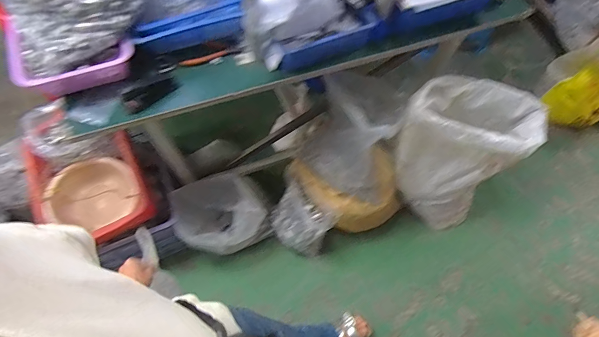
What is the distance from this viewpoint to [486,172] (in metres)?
1.131

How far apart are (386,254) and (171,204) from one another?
0.788 metres

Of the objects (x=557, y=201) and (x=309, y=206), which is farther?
(x=557, y=201)

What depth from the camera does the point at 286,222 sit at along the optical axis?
128.5cm

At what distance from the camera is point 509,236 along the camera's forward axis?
4.750 ft

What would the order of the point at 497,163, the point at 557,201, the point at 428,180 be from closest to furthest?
1. the point at 497,163
2. the point at 428,180
3. the point at 557,201

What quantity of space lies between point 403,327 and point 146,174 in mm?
1061

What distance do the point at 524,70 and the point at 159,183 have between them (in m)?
1.861

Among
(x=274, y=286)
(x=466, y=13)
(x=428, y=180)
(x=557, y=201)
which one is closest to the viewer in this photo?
(x=466, y=13)

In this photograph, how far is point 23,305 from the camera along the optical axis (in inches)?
7.35

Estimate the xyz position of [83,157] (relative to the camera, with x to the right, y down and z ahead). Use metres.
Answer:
(-0.675, -0.034, 1.117)

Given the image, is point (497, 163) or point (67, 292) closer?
point (67, 292)

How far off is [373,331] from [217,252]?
631mm

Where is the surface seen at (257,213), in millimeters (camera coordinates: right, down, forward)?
(-143, 154, 1216)

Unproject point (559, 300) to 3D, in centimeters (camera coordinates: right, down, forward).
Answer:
(98.6, 50.1, 135.7)

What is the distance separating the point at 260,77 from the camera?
84.2cm

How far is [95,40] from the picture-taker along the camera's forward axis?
0.731m

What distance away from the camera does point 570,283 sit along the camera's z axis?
139.6 centimetres

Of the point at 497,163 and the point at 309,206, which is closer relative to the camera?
the point at 497,163

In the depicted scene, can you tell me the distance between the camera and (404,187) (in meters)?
1.256

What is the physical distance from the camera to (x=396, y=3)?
848 mm

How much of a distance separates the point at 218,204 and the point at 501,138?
90.3 centimetres

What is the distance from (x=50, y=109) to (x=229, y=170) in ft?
1.928
